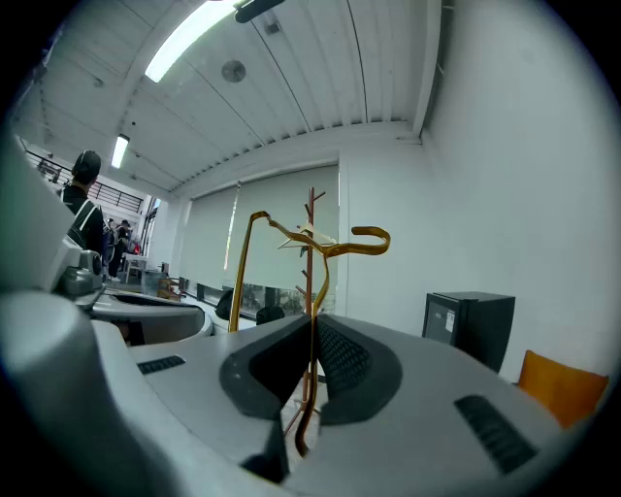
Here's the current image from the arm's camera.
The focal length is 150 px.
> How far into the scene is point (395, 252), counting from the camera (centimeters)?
118.7 cm
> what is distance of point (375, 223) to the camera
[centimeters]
129.0 cm
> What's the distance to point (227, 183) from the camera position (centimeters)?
235.0 cm
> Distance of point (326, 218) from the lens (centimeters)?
167.1 cm
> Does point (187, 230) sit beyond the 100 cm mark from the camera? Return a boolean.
true
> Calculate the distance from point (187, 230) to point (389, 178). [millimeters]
3951 mm
